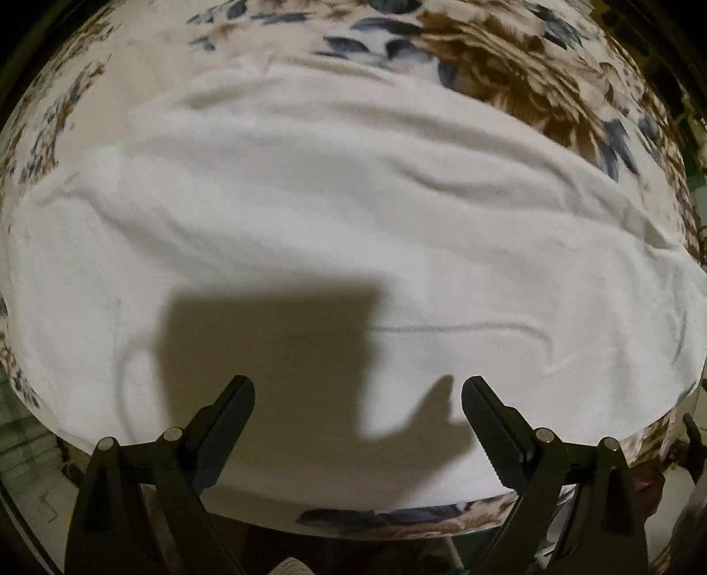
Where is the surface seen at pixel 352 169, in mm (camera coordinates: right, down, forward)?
(-1, -50, 94)

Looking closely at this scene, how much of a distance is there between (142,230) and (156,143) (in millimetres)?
42

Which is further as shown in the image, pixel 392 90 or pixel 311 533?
pixel 311 533

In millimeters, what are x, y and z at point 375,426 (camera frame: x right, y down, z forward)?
(9, 56, 113)

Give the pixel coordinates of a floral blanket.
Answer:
[508, 58]

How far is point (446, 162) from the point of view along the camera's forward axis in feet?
0.313

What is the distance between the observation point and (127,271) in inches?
3.78

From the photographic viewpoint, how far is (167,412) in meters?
0.106

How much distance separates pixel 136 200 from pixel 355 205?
10.1cm

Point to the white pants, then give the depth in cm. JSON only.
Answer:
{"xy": [354, 230], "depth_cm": 10.0}

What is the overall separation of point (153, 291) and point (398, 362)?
4.59 inches

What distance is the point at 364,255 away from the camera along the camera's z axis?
0.101 meters

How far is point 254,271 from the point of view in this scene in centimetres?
10.1

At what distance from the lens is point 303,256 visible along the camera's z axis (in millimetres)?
101

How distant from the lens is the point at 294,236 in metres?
0.100

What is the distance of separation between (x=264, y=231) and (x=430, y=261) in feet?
0.216

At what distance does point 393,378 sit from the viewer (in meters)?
0.112
